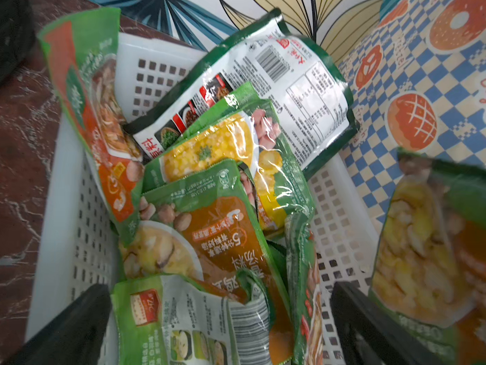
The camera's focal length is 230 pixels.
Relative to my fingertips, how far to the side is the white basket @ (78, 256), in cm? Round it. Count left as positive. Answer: 8
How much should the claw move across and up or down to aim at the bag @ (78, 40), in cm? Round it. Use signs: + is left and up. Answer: [9, 8]
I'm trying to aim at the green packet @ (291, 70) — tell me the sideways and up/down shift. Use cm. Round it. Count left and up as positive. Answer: [-7, 6]
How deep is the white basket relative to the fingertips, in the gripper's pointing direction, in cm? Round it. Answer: 3
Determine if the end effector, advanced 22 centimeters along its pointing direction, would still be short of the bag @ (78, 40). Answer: Nope.
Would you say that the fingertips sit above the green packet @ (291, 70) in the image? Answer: Nope.
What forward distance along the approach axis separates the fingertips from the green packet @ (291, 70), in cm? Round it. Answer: 18
